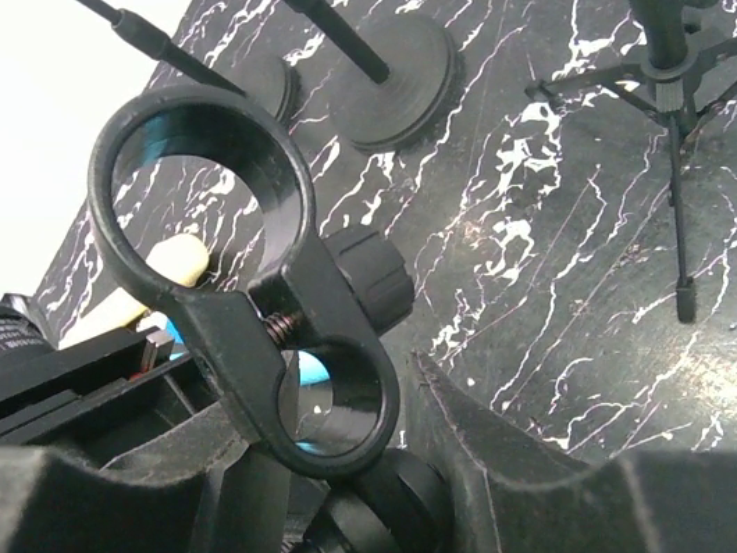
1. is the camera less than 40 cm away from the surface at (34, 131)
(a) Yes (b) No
b
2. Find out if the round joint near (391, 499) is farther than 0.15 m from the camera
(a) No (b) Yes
a
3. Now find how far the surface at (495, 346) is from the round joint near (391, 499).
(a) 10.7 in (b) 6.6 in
a
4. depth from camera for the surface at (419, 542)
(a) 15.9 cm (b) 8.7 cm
b
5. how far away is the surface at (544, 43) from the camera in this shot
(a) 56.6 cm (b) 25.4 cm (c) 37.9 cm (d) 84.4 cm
c
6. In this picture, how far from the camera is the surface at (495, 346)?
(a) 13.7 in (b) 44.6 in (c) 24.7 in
a
